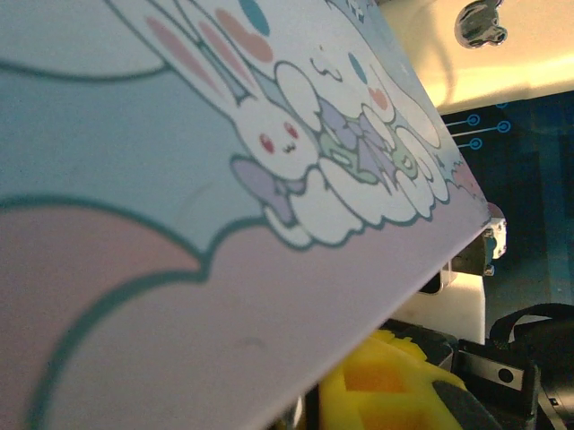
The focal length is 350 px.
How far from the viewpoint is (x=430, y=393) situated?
0.058m

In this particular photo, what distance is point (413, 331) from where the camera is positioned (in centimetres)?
17.3

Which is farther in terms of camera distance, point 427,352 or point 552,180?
point 552,180

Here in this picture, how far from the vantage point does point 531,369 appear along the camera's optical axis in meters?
0.154

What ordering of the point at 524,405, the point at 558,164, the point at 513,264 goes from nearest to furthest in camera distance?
the point at 524,405, the point at 558,164, the point at 513,264

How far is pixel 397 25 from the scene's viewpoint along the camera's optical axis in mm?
357

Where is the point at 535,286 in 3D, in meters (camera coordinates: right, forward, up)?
(0.371, 0.514, -0.107)

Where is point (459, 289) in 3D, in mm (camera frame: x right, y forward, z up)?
(88, 177, -39)

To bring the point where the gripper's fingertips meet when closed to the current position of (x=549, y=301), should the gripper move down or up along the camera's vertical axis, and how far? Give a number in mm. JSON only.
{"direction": "down", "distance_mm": 94}

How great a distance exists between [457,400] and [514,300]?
583 millimetres

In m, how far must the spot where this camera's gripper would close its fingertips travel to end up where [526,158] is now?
0.551

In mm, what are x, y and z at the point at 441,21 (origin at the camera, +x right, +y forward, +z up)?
(149, 334, 186)

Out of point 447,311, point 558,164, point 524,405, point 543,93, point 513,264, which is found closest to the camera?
point 524,405

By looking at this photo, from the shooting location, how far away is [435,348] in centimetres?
15.5

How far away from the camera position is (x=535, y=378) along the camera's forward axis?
15.4cm

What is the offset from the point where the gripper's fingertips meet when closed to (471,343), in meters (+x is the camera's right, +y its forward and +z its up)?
(0.091, 0.080, -0.030)

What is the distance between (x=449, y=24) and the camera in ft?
1.086

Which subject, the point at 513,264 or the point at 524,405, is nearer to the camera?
the point at 524,405

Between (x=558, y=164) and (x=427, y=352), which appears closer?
(x=427, y=352)

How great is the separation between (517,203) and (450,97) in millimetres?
260

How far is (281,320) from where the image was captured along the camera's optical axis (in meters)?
0.047

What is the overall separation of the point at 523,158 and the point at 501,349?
442mm

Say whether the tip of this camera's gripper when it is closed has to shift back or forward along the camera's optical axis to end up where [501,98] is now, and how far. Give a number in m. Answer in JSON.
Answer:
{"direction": "forward", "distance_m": 0.262}

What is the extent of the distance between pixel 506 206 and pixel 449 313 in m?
0.430

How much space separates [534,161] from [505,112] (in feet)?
0.274

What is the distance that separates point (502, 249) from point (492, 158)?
0.407 m

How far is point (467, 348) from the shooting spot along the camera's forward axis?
0.561 ft
